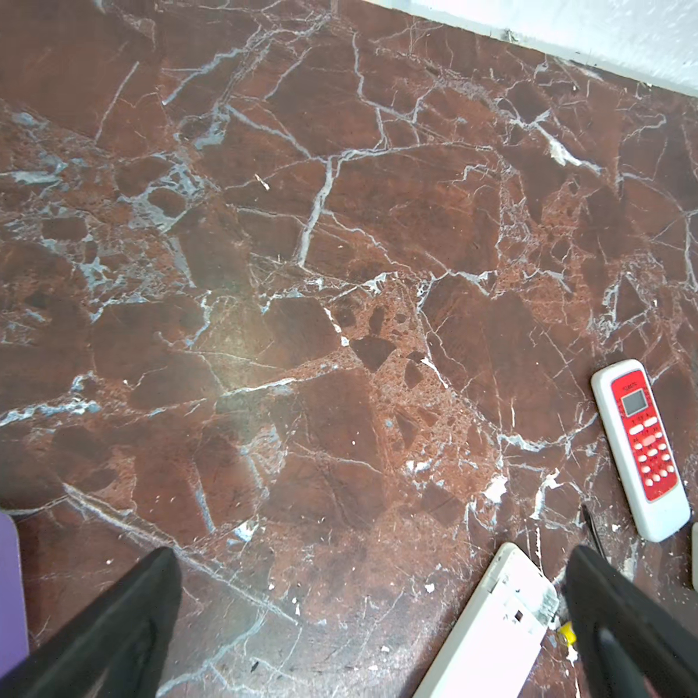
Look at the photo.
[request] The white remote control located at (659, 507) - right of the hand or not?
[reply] yes
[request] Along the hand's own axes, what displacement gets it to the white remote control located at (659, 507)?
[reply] 0.235 m right, then 0.163 m down, then 0.165 m forward
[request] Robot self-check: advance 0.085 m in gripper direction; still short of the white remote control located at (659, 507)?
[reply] yes
